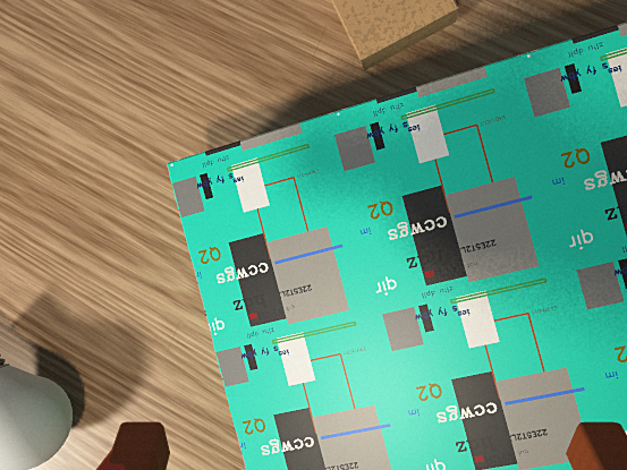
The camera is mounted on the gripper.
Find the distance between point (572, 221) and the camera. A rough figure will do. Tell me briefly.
0.22 metres from the camera.
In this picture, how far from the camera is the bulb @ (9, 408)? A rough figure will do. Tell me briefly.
0.29 metres or so.
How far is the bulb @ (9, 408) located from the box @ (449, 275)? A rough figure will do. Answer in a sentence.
I get 0.24 metres.
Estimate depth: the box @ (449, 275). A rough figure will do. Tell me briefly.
Looks like 0.23 metres.
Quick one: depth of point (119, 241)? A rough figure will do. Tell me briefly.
Close to 0.33 metres.
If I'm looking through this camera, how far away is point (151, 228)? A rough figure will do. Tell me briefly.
Maybe 0.32 metres.
